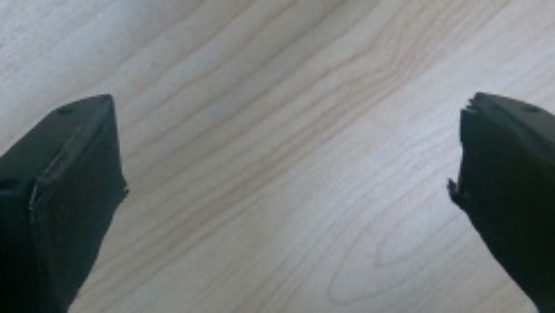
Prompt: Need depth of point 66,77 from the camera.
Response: The depth is 16.6 centimeters.

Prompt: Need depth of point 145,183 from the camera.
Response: The depth is 17.0 centimeters.

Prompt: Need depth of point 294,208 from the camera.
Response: The depth is 17.5 centimeters.

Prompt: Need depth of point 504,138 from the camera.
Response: The depth is 9.4 centimeters.

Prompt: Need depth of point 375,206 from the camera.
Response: The depth is 17.8 centimeters.

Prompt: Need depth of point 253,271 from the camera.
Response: The depth is 17.4 centimeters.

